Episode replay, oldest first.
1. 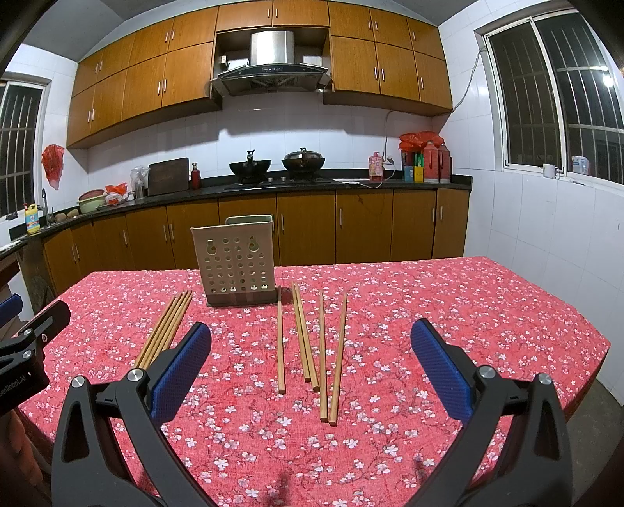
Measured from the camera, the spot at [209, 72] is 4 ft away.
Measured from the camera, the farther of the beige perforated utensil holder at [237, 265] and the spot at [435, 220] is the spot at [435, 220].
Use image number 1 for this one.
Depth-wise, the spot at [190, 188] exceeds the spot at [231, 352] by 5 ft.
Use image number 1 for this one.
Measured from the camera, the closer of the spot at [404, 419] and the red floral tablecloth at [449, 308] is the spot at [404, 419].
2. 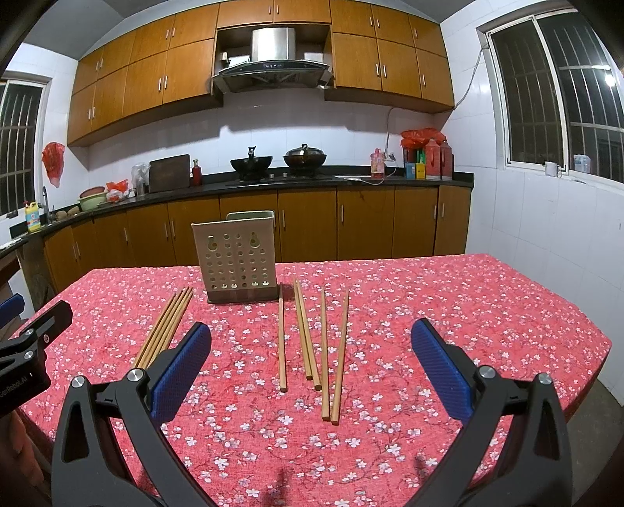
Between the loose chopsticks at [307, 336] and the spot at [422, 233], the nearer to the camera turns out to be the loose chopsticks at [307, 336].
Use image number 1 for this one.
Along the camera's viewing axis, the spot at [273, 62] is 4 ft out.
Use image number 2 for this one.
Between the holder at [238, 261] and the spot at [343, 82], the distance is 6 ft.
